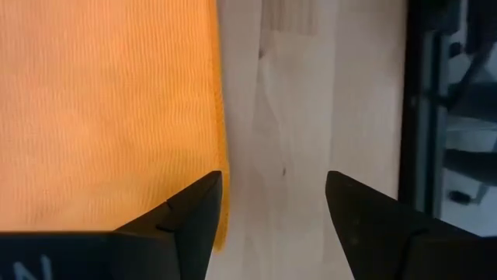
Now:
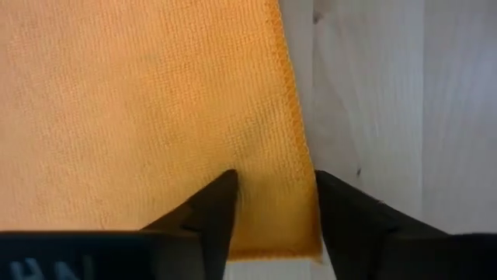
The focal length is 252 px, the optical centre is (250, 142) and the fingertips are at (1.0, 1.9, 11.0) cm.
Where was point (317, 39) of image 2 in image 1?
[260, 70]
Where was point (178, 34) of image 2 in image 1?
[138, 59]
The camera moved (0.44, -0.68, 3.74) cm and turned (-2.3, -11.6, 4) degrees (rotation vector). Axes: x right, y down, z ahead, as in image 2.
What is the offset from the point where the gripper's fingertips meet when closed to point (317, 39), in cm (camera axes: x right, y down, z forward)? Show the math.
Same point in image 1: (260, 70)
Lens distortion: small
With the camera's turn undone = (260, 70) rotated by (2.3, 11.6, -4) degrees = (307, 54)
Parallax in y = 54 - 39 = 15 px
Pixels from centre = 54 - 142 = -88 px
Depth = (focal length * move down - pixels from centre * move ahead) / parallax = (252 * (-0.68) - (-88) * 3.74) / 15 = (-171.36 - (-329.12)) / 15 = 157.76 / 15 = 10.5 cm
Right of the camera = (x - centre x) * depth / focal length = (317 - 250) * 10.5 / 252 = 2.8 cm
Down from the camera = (y - centre y) * depth / focal length = (39 - 142) * 10.5 / 252 = -4.3 cm
From the fingertips = (right, down, depth) - fingertips = (2.8, -4.3, 10.5) - (1.0, 1.9, 11.0) = (1.8, -6.2, -0.5) cm
Between the fingers? no
